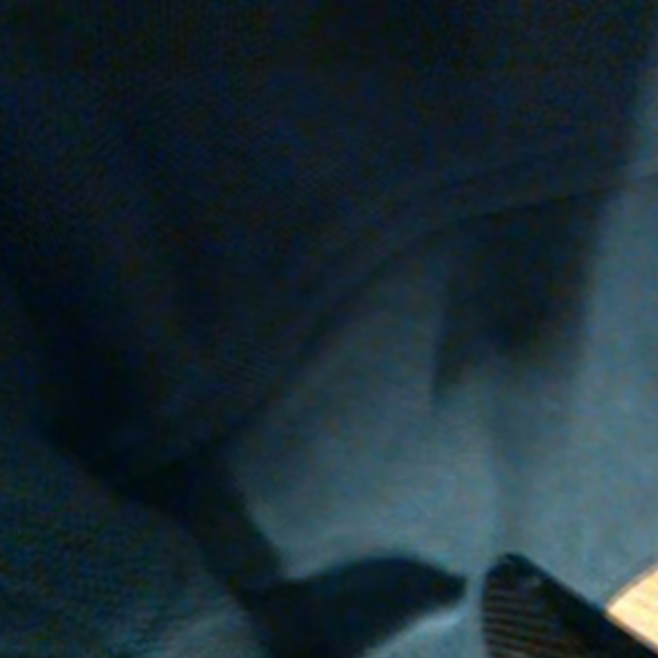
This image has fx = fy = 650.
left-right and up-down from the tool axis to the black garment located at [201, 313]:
left by 0.9 centimeters, then up by 4.1 centimeters
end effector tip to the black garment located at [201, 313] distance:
4.3 centimeters
